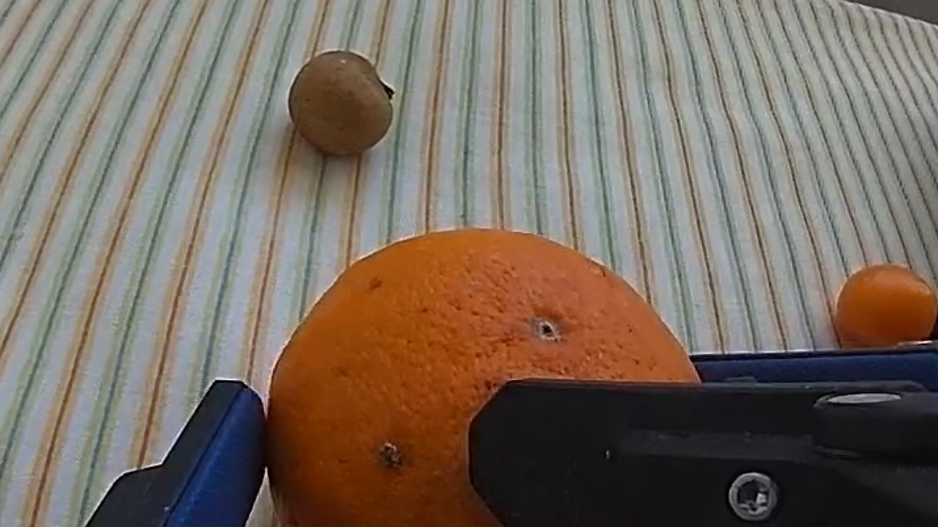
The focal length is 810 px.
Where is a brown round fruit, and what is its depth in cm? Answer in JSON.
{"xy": [337, 95], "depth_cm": 19.5}
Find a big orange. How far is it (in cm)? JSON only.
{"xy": [381, 384], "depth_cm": 10.4}
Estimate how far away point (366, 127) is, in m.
0.199
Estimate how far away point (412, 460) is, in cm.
9.9
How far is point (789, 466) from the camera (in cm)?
6.2
